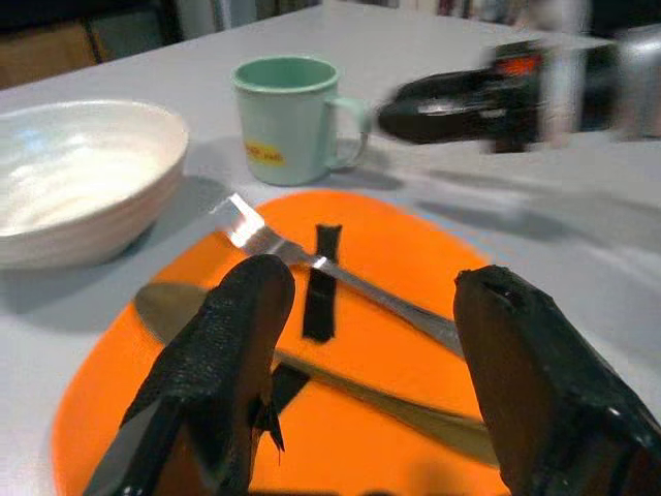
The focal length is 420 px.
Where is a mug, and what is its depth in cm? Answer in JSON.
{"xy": [287, 97], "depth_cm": 29.3}
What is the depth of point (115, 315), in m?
0.24
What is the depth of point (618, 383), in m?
0.06
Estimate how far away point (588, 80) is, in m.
0.22
